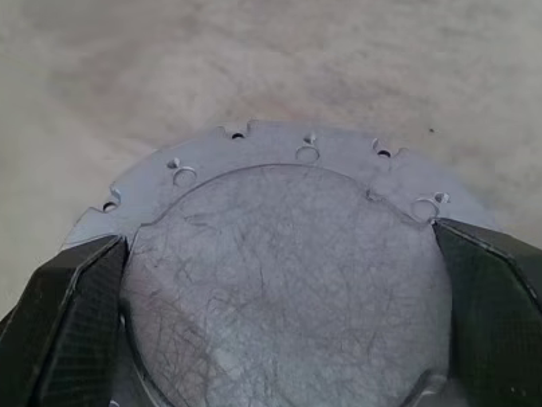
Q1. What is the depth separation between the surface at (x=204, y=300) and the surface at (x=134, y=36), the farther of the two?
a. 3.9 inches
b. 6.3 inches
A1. a.

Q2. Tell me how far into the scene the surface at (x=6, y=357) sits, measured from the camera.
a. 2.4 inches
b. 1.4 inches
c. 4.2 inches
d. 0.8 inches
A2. a.

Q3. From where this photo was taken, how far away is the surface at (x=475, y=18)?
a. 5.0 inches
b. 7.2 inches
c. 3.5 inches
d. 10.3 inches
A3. b.

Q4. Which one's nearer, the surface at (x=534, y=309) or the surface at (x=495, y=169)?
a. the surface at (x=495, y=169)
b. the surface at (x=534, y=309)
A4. b.

